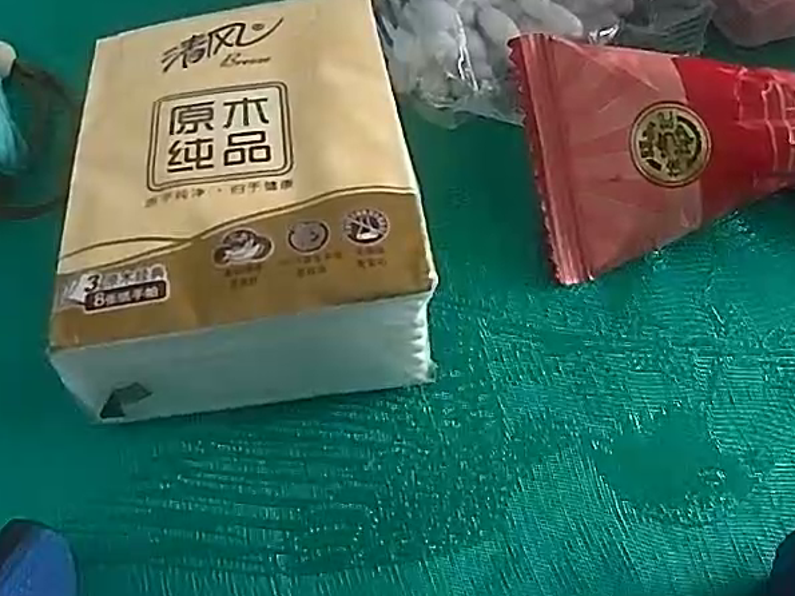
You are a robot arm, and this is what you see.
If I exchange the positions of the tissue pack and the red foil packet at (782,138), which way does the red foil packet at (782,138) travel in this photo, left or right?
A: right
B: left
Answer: B
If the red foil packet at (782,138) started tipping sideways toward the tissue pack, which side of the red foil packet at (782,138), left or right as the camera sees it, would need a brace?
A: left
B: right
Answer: A
